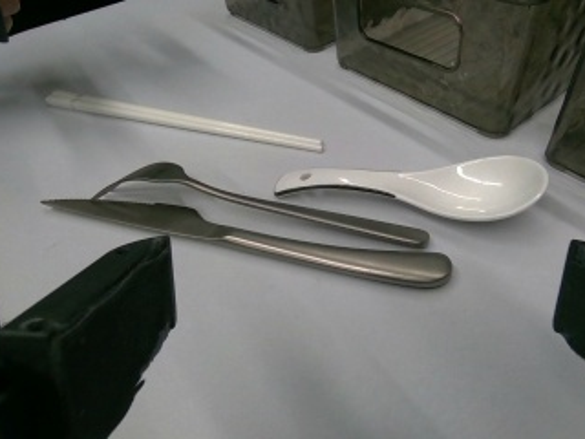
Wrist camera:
Question: Camera-to-spot at (x=478, y=96) range (inches)?
Answer: 8.5

Question: Tell me how far into the scene the spot at (x=95, y=227) sits, measured from the camera. (Unit: inches)
Answer: 9.1

Question: The spot at (x=136, y=256) or the spot at (x=574, y=176): which one is nearer the camera?
Answer: spot at (x=136, y=256)

Question: Let me know the depth of the spot at (x=41, y=213). (Unit: inches)
Answer: 9.8

